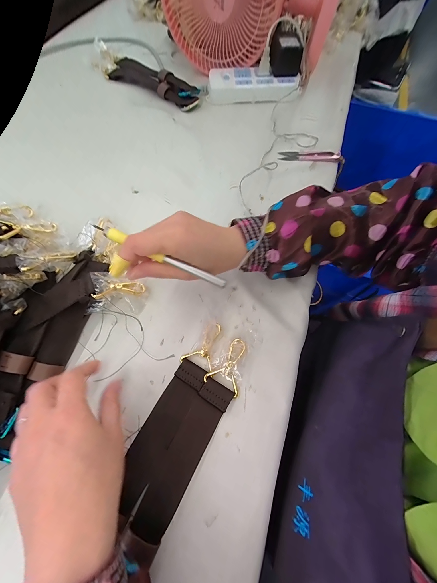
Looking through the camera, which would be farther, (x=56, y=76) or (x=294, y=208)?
(x=56, y=76)

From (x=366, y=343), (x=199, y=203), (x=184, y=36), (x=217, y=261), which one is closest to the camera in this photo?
(x=217, y=261)

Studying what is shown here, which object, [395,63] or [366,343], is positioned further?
[395,63]

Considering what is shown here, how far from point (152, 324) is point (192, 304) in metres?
0.057

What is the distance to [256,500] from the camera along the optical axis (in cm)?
21.7

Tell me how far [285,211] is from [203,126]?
32.4 centimetres

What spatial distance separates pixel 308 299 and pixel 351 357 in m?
0.083

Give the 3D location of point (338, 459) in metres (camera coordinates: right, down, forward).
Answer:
(0.105, 0.146, 0.193)

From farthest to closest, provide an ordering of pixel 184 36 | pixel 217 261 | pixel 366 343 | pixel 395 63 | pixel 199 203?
pixel 395 63 → pixel 184 36 → pixel 199 203 → pixel 366 343 → pixel 217 261

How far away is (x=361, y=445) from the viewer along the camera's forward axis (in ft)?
0.602

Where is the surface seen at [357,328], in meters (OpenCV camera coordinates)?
(0.173, 0.046, 0.275)

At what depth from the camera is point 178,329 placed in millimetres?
285

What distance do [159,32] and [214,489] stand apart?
0.978m

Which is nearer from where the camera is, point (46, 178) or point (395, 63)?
point (46, 178)

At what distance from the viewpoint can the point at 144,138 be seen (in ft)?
1.406

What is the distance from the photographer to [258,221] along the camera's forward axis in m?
0.243

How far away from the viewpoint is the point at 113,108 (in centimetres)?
45.9

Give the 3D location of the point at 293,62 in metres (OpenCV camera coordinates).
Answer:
(0.157, -0.480, 0.465)

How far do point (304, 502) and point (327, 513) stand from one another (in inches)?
0.86

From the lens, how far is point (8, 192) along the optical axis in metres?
0.378

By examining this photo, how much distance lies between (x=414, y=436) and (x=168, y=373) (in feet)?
0.742

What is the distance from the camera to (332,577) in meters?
0.159

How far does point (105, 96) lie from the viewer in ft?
1.528
